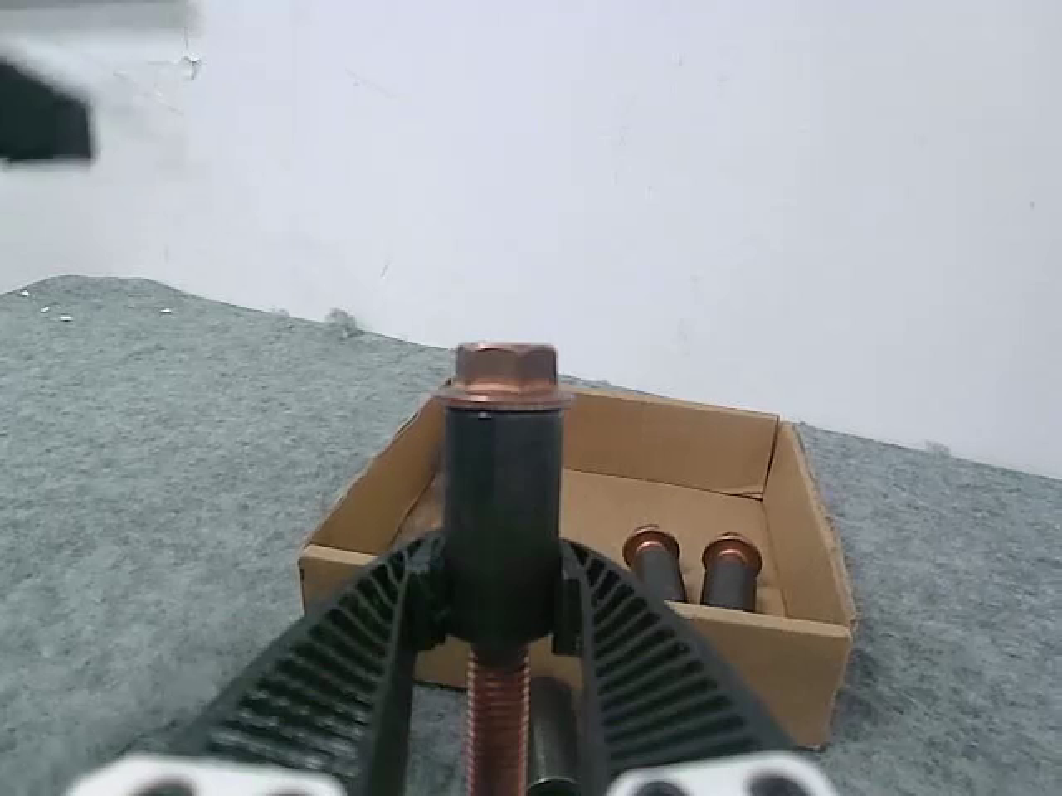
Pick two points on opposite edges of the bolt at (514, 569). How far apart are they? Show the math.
Actual span ≈ 1.6 cm
Edges: (450, 569), (556, 569)
Apparent span = 556 − 450 = 106 px
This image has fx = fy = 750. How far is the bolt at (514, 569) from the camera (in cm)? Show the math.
Depth = focal length × actual span / apparent span = 750 × 1.6 / 106 = 11.3 cm
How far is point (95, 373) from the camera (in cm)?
45.1
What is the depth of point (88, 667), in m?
0.236
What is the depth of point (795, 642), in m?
0.200
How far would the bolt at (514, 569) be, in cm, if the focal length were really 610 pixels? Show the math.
Depth = focal length × actual span / apparent span = 610 × 1.6 / 106 = 9.2 cm
